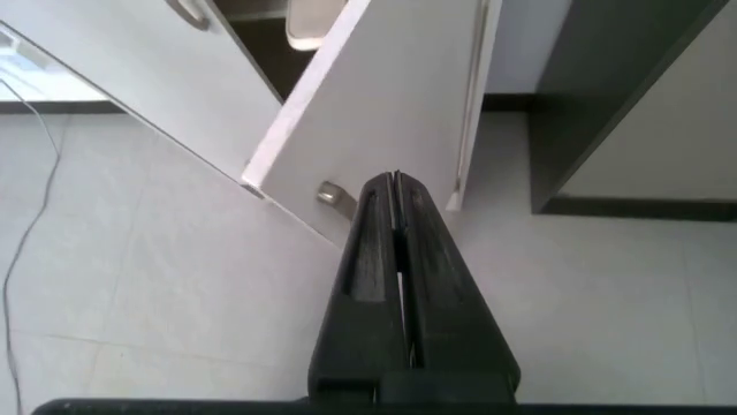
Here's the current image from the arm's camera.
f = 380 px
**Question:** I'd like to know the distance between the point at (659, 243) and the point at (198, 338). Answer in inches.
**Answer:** 46.6in

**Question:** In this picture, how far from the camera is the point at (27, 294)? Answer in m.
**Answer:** 1.183m

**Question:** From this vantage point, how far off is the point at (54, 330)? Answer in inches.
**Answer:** 44.7in

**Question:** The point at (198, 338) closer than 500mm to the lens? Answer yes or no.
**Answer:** No

